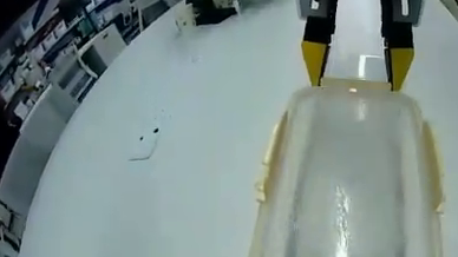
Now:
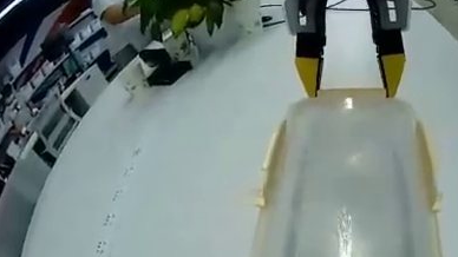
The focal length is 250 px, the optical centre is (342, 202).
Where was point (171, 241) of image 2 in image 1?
[231, 99]
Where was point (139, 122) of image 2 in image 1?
[192, 45]
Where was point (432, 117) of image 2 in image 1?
[418, 48]
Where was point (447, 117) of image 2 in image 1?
[429, 50]
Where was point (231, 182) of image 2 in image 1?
[281, 68]
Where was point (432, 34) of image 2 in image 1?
[429, 6]
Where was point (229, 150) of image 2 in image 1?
[278, 54]
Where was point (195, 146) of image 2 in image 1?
[250, 53]
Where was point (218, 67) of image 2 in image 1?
[261, 13]
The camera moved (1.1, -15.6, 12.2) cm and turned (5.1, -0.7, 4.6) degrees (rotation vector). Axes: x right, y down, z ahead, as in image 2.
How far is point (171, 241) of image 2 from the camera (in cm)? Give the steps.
Match in image 1: (231, 99)
Lens distortion: too large to triangulate
Estimated depth: about 22.4 cm
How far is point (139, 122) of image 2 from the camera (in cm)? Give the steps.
Match in image 1: (192, 45)
Lens distortion: too large to triangulate
Estimated depth: about 35.7 cm
